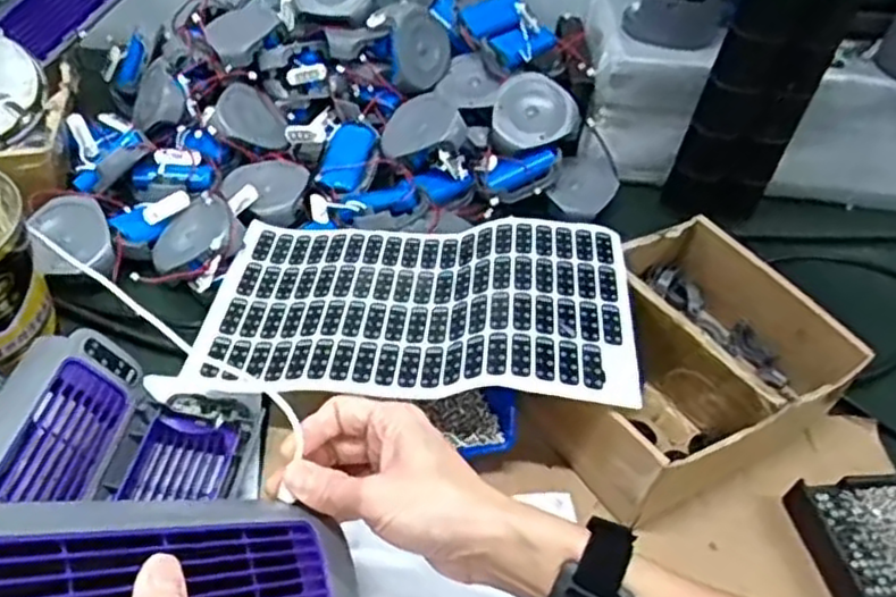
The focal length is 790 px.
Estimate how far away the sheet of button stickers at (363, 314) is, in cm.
57.0
